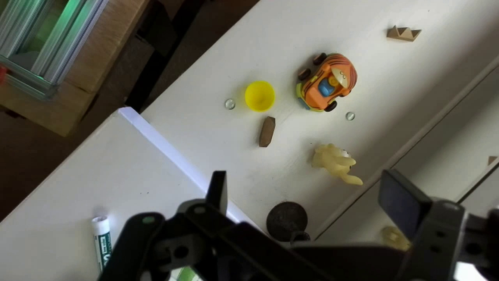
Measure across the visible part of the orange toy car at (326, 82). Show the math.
True span ≈ 13.0 cm
Endpoints: (309, 109), (344, 56)
Apparent span = √((344 − 309)² + (109 − 56)²) = 64 px
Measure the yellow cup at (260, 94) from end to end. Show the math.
True span ≈ 6.3 cm
Endpoints: (260, 80), (260, 111)
Apparent span = 111 − 80 = 31 px
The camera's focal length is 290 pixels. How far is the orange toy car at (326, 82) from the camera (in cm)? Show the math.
Depth = focal length × true span ÷ apparent span = 290 × 13.0 ÷ 64 = 58.9 cm
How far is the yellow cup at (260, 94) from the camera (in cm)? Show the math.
Depth = focal length × true span ÷ apparent span = 290 × 6.3 ÷ 31 = 58.9 cm
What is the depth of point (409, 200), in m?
0.131
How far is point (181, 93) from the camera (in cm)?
56.1
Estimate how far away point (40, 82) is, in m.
0.511
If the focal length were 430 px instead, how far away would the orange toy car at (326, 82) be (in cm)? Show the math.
Depth = focal length × true span ÷ apparent span = 430 × 13.0 ÷ 64 = 87.3 cm
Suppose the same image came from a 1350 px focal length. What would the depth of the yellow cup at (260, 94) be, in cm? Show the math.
Depth = focal length × true span ÷ apparent span = 1350 × 6.3 ÷ 31 = 274.4 cm
